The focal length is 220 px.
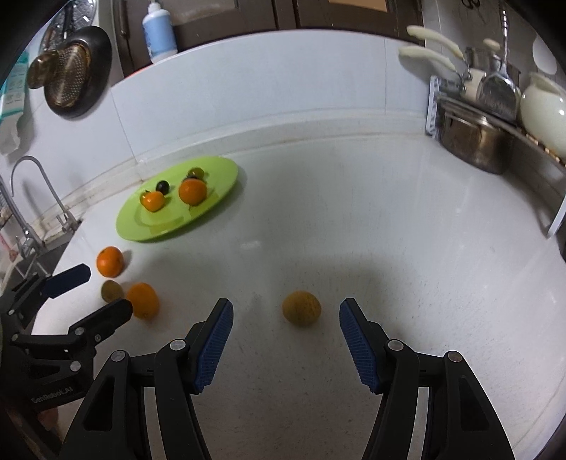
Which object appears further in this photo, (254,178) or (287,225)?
(254,178)

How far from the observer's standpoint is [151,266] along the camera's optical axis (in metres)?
0.220

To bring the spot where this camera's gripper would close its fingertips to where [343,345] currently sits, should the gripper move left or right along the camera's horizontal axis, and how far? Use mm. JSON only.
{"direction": "right", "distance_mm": 40}

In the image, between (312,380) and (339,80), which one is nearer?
(312,380)

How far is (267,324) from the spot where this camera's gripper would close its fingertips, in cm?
4.5

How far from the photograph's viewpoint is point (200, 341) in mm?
77

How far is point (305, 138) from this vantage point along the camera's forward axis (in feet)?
1.376

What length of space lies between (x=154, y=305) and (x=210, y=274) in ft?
0.210

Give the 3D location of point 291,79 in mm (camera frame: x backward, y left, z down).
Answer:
(-337, -10, -320)

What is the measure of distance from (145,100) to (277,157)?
30.8 centimetres

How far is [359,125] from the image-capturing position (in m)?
0.409

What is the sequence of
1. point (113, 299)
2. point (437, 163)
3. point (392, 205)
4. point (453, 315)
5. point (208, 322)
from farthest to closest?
1. point (437, 163)
2. point (392, 205)
3. point (113, 299)
4. point (453, 315)
5. point (208, 322)

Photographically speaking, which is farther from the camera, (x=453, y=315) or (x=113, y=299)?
(x=113, y=299)

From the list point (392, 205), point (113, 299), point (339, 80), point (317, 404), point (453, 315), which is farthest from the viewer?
point (339, 80)

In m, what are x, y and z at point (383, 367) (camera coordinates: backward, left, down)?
(-0.064, -0.036, 0.045)

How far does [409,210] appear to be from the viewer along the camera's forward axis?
0.777 feet

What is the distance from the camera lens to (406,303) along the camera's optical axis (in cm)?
15.7

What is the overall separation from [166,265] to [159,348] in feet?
0.321

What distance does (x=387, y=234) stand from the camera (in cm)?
21.3

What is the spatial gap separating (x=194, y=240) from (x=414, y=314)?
0.240 m

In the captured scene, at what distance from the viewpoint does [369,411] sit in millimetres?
105

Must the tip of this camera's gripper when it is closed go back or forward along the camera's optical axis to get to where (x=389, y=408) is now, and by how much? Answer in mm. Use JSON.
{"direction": "back", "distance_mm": 85}

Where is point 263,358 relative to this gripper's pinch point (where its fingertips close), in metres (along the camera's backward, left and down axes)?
(-0.013, 0.018, 0.047)

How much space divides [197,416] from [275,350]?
0.080 meters

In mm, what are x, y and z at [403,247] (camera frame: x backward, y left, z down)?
(-197, -118, 4)

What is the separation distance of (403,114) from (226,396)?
0.600m

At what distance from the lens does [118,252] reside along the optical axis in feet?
0.708
